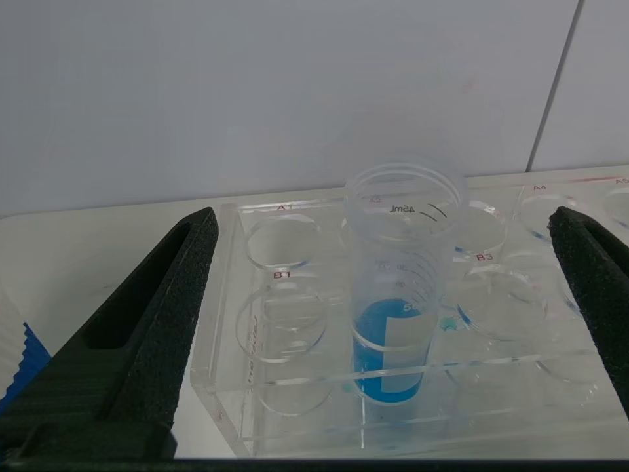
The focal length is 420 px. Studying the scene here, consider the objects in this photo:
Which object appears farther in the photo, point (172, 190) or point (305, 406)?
point (172, 190)

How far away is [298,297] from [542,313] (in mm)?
126

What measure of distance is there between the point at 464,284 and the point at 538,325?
4.2 centimetres

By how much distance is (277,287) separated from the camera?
0.746 ft

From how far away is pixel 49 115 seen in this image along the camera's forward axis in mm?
257

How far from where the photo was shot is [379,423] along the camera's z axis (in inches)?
7.67

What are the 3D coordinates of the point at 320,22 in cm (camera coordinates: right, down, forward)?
(0.4, -11.2, 22.0)

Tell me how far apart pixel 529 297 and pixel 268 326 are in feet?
0.444

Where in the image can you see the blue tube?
(396,309)

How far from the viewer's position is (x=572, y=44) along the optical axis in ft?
0.760

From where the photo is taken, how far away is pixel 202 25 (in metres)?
0.221

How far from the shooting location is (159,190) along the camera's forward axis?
300 millimetres

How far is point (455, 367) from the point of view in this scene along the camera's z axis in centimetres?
20.5

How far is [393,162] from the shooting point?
0.925 ft

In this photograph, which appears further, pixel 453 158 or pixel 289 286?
pixel 453 158

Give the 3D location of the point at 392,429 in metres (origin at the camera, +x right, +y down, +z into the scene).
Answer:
(0.036, 0.089, 0.193)

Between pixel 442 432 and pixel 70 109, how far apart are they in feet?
0.871
